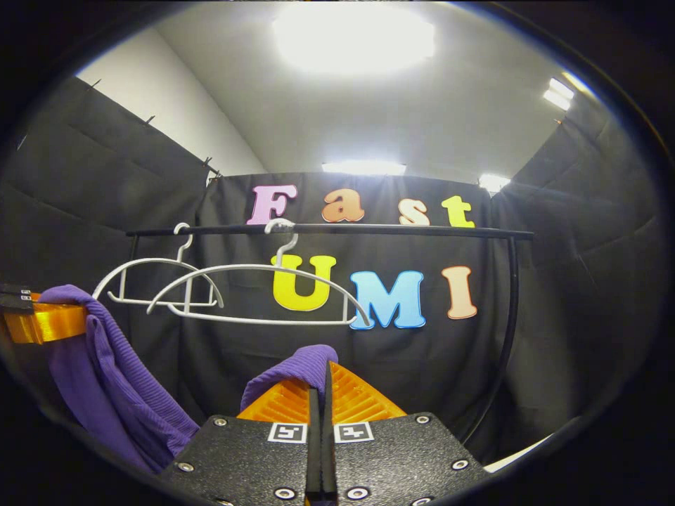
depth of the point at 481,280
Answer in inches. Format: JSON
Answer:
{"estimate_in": 39.4}
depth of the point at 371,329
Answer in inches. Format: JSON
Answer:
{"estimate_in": 38.1}
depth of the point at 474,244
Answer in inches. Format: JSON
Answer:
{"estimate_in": 42.8}
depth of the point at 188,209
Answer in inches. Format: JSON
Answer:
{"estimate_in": 43.8}
